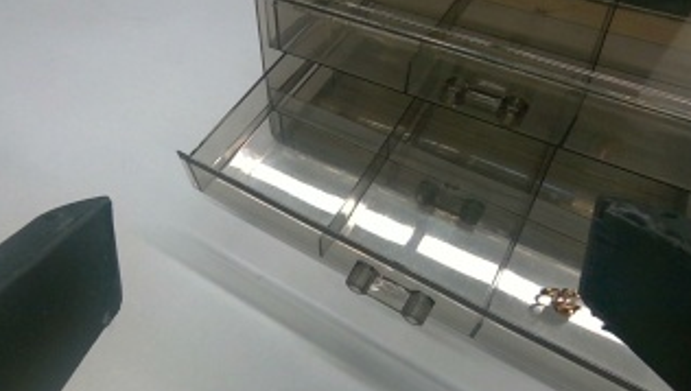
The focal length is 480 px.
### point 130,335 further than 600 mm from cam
no

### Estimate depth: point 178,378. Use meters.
0.211 m

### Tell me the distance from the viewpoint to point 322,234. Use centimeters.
19.7 cm

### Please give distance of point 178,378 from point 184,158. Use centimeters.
10.1 cm

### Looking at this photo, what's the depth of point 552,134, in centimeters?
20.4 cm

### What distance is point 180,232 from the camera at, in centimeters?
25.8 cm

